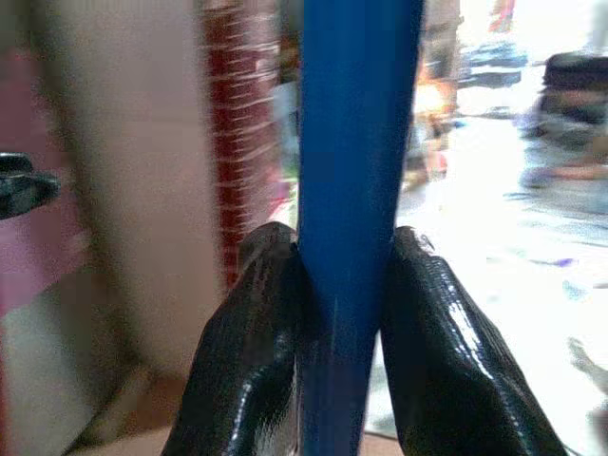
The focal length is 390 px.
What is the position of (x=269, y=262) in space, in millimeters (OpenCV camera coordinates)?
(-7, 8, 76)

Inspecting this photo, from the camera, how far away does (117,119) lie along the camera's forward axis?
80.9cm

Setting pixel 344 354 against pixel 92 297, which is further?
pixel 92 297

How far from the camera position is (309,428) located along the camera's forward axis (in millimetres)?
103

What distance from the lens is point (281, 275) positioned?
7.4cm

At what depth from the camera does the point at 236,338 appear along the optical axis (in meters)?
0.061

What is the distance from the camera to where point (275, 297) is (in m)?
0.068

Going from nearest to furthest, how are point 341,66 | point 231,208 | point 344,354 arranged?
1. point 341,66
2. point 344,354
3. point 231,208

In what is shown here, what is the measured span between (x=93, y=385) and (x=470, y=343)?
1.027 metres

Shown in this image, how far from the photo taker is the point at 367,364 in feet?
0.303

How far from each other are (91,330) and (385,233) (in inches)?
37.55

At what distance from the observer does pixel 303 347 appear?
0.088 metres

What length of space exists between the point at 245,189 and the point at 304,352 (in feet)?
2.284

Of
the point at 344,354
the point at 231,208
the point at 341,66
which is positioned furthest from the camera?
the point at 231,208

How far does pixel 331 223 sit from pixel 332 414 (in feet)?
0.182

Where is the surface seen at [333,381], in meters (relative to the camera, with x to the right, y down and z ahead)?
(0.007, 0.037, 0.092)

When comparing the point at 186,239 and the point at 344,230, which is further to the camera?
the point at 186,239

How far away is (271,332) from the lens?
63mm

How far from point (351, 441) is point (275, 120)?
81.0 cm

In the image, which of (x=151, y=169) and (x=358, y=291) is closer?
(x=358, y=291)

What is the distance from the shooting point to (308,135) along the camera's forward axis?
68 millimetres

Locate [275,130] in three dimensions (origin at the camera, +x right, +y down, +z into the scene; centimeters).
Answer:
(-6.2, -21.1, 87.7)

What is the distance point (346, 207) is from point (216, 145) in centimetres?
72.0
